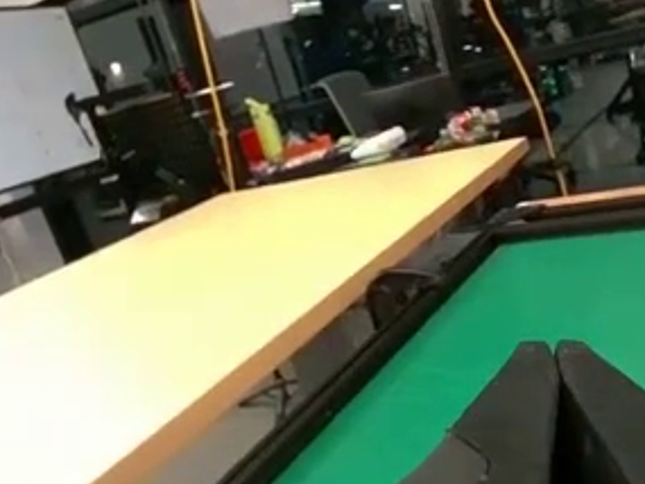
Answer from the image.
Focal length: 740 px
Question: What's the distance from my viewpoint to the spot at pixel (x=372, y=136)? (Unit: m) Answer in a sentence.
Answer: The spot at pixel (x=372, y=136) sits about 2.49 metres away.

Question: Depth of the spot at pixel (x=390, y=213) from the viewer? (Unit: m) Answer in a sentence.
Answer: The spot at pixel (x=390, y=213) sits about 1.03 metres away.

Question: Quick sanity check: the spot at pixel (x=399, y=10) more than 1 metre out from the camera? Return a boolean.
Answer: True

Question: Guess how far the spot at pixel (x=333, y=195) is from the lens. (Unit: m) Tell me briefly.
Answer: Somewhere near 1.29 metres.

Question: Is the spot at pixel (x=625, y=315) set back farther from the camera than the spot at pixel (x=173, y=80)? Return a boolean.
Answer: False

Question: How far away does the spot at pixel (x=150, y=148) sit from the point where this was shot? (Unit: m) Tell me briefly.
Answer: Around 2.70 metres.

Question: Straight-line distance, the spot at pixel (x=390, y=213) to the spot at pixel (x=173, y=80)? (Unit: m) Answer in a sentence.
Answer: It comes to 1.89 metres.

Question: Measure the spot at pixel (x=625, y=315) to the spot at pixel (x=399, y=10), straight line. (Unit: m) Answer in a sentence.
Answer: My estimate is 2.81 metres.

